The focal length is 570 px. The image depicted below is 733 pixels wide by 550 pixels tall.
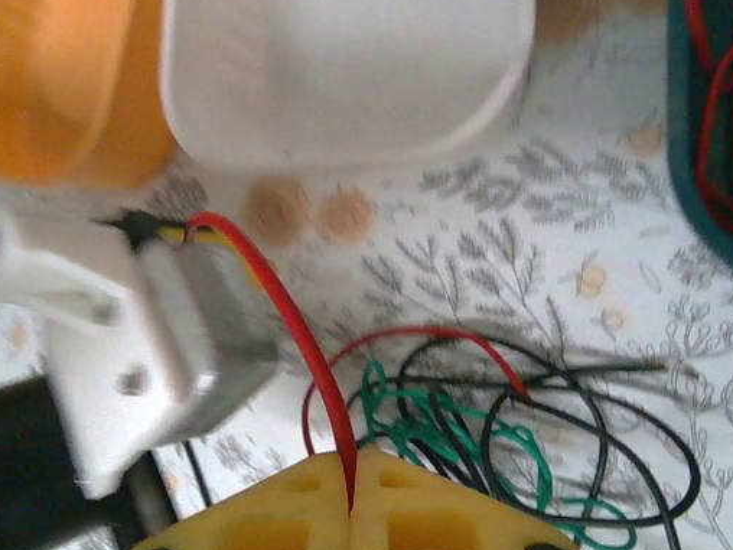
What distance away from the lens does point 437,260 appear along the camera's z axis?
0.268 metres

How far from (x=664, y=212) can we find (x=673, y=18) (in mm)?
83

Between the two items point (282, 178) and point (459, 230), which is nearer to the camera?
point (459, 230)

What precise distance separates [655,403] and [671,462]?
2.3 centimetres

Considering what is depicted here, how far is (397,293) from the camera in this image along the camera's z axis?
27.4cm

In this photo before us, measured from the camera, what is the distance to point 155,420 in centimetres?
12.7

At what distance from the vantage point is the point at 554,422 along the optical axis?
24.5 cm

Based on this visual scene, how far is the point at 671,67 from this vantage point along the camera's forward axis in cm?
17.7

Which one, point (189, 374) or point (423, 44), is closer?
point (189, 374)

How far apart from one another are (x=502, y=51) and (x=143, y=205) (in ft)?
0.726

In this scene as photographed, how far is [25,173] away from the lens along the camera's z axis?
0.993ft

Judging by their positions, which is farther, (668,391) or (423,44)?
(423,44)

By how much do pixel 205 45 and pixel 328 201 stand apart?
9.7cm

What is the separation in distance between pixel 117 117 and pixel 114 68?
0.92 inches

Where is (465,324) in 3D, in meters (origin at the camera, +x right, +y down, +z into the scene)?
(0.045, 0.022, 0.261)

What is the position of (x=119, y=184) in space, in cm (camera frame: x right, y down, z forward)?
(-14.3, -5.2, 31.7)

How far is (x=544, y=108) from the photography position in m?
0.254

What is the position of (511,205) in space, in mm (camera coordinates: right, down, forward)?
(65, -31, 257)

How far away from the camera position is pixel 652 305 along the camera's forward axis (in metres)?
0.234

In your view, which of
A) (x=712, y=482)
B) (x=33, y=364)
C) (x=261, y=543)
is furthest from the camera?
(x=33, y=364)

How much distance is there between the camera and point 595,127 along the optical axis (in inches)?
9.67

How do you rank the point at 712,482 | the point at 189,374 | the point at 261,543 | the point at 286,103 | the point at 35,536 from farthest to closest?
the point at 286,103, the point at 712,482, the point at 35,536, the point at 189,374, the point at 261,543

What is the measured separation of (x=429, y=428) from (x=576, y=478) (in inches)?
2.54
